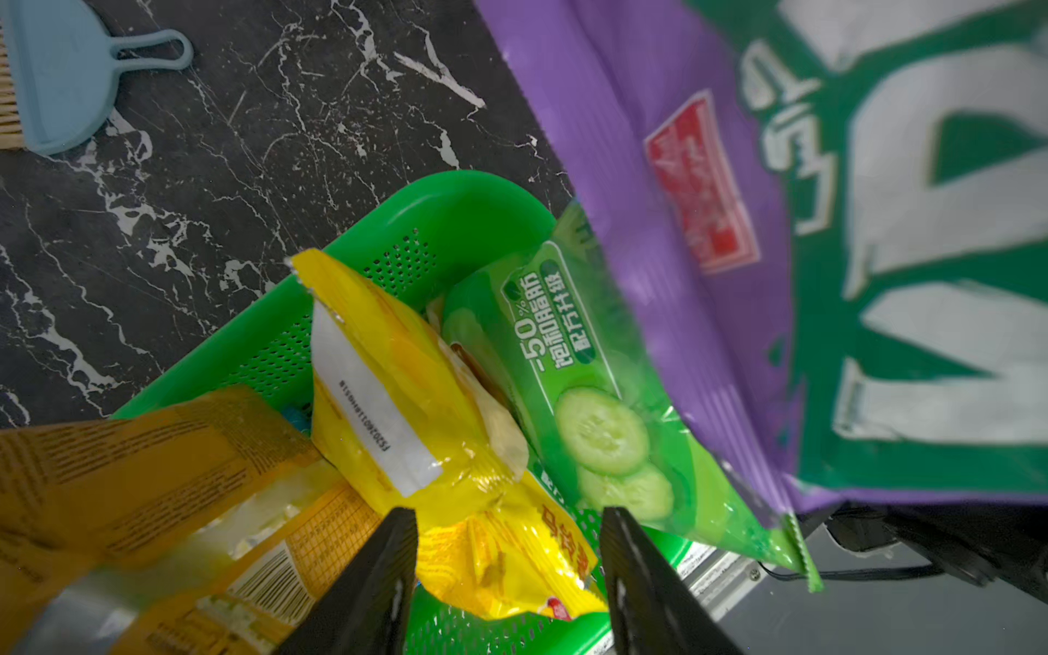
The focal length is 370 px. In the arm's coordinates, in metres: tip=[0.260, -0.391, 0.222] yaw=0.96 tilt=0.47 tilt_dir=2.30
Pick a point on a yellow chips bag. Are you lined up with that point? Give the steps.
Yellow chips bag: pixel (427, 446)
Spot straight below the gripper: (505, 487)
Error right in the image ≈ -0.024 m
Error up in the image ≈ 0.014 m
Image right, in the arm's axes = (cos(yaw), sin(yaw)) = (cos(0.96), sin(0.96)) = (0.574, 0.819)
Image up, in the arm's axes = (-sin(yaw), cos(yaw)) = (-0.819, 0.574)
Move = error right × image right + error up × image up = -0.024 × (0.574, 0.819) + 0.014 × (-0.819, 0.574) = (-0.025, -0.012) m
New position = tip + move = (0.260, -0.391) + (-0.025, -0.012) = (0.235, -0.403) m
Distance to move = √((-0.025)² + (-0.012)²) = 0.028 m
Lined up (within 0.02 m)? 0.028 ≥ 0.02, so no
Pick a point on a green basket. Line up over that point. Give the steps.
Green basket: pixel (456, 219)
Spot straight below the gripper: (505, 487)
Error right in the image ≈ -0.019 m
Error up in the image ≈ 0.105 m
Image right, in the arm's axes = (cos(yaw), sin(yaw)) = (cos(0.96), sin(0.96)) = (0.574, 0.819)
Image up, in the arm's axes = (-sin(yaw), cos(yaw)) = (-0.819, 0.574)
Move = error right × image right + error up × image up = -0.019 × (0.574, 0.819) + 0.105 × (-0.819, 0.574) = (-0.097, 0.045) m
New position = tip + move = (0.260, -0.391) + (-0.097, 0.045) = (0.163, -0.346) m
Distance to move = √((-0.097)² + 0.045²) = 0.107 m
Already lined up (within 0.02 m)? 0.107 ≥ 0.02, so no
